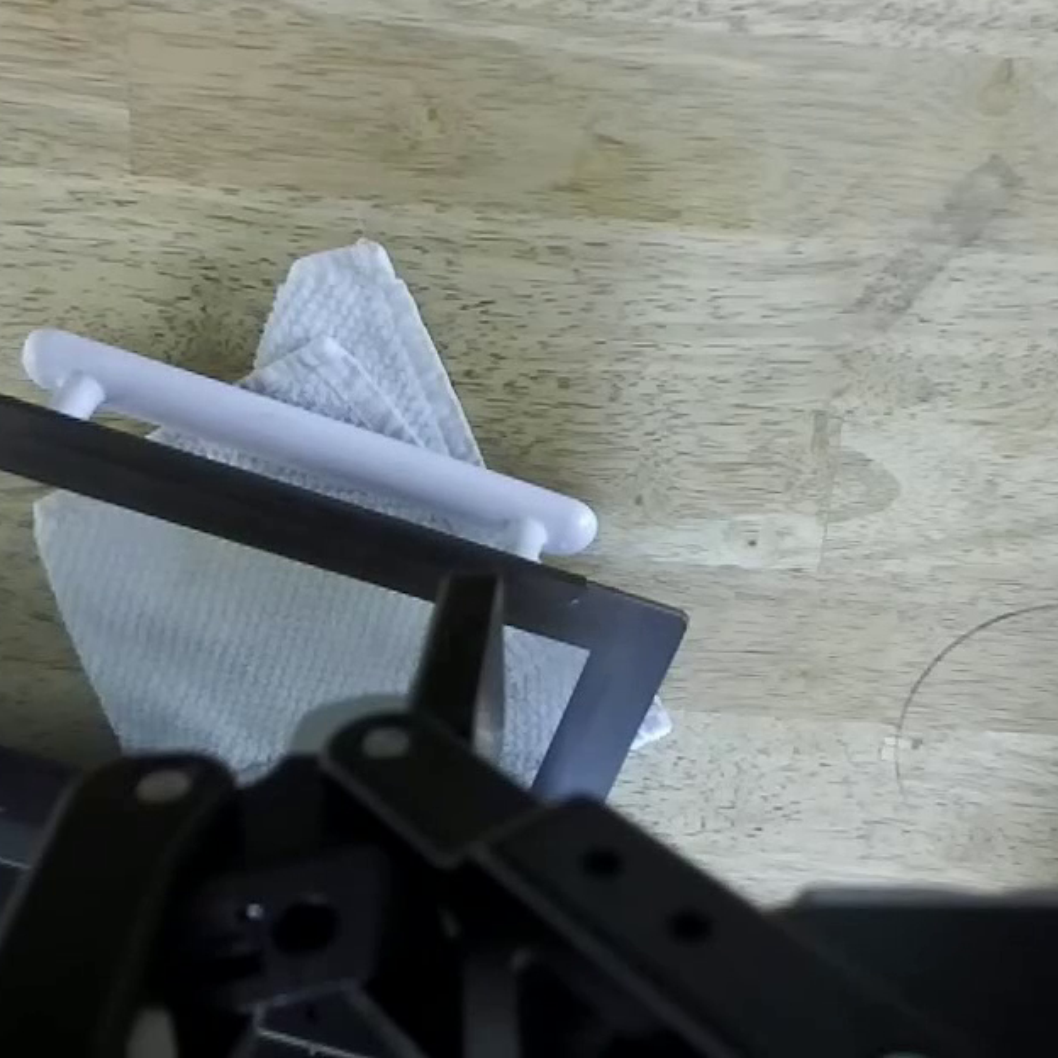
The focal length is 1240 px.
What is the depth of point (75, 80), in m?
0.414
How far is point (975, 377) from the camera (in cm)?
45.3
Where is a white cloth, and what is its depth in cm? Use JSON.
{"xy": [233, 640], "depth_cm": 46.0}
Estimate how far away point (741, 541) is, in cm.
47.5
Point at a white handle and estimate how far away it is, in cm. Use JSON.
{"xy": [97, 377], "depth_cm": 41.5}
